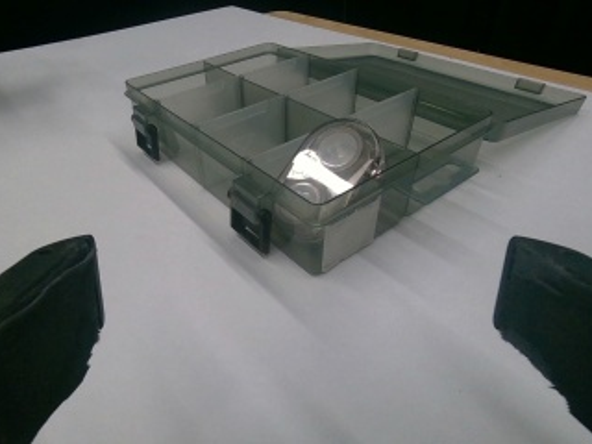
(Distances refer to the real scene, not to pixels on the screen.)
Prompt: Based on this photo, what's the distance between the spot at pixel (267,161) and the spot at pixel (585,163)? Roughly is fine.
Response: Somewhere around 206 millimetres.

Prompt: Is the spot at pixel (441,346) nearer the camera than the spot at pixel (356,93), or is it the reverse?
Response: It looks like the spot at pixel (441,346) is nearer.

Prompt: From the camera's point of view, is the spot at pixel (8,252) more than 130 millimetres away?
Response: yes

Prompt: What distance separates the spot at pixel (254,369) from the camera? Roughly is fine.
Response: About 149 millimetres.

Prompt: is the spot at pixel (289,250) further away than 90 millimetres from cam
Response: yes

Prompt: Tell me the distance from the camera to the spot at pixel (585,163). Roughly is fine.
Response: It's 263 millimetres away.

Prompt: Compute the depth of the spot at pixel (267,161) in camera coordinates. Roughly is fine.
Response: Approximately 191 millimetres.

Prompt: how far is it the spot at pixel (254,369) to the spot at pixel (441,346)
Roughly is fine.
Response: The distance is about 71 millimetres.

